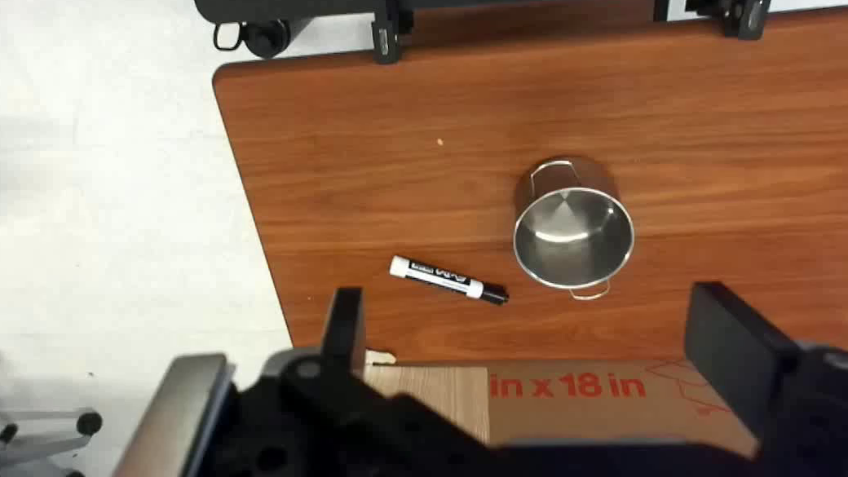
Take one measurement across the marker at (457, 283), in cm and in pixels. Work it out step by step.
Physical size ≈ 12.2 cm
Edge pixels: (390, 264), (508, 298)
Apparent size = sqrt((508 - 390)^2 + (298 - 264)^2) = 123 px
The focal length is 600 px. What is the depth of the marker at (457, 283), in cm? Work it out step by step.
Depth = focal length * physical size / apparent size = 600 * 12.2 / 123 = 59.5 cm
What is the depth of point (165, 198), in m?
1.559
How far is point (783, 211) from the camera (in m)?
0.532
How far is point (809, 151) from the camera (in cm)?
49.7
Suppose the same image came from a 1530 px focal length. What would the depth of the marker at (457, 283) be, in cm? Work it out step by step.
Depth = focal length * physical size / apparent size = 1530 * 12.2 / 123 = 151.8 cm
